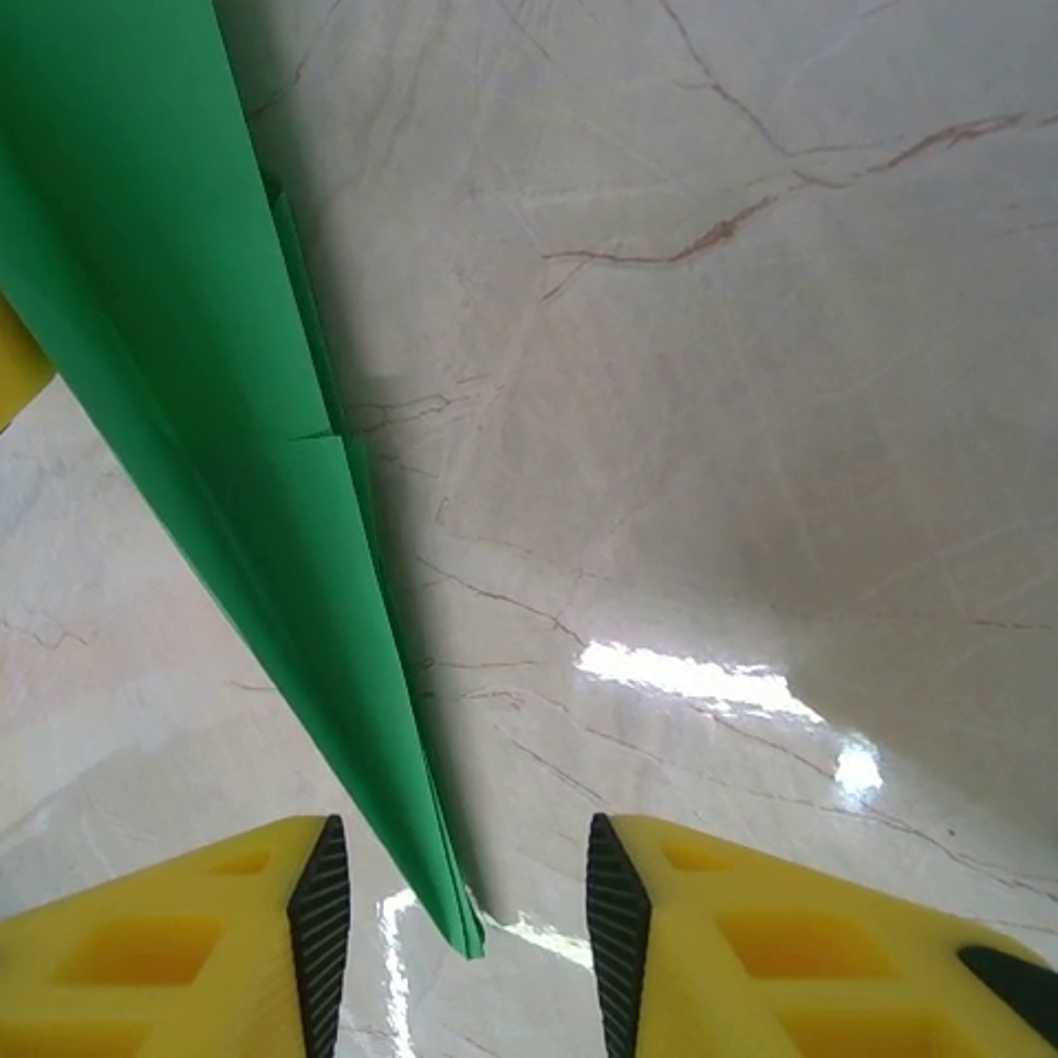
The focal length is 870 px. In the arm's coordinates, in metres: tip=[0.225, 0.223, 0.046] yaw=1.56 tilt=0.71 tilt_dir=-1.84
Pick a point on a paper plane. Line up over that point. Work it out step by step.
Paper plane: pixel (177, 331)
Going straight down, the gripper lands at: (641, 720)
Offset right in the picture ≈ -0.089 m
Offset up in the picture ≈ 0.050 m
Picture right, in the arm's axes = (cos(yaw), sin(yaw)) = (cos(1.56), sin(1.56)) = (0.011, 1.000)
Picture up, in the arm's axes = (-sin(yaw), cos(yaw)) = (-1.000, 0.011)
Move = offset right × picture right + offset up × picture up = -0.089 × (0.011, 1.000) + 0.050 × (-1.000, 0.011) = (-0.051, -0.088) m
New position = tip + move = (0.225, 0.223) + (-0.051, -0.088) = (0.174, 0.135) m
Length of the move = √((-0.051)² + (-0.088)²) = 0.102 m
Already lined up (within 0.02 m)? 0.102 ≥ 0.02, so no
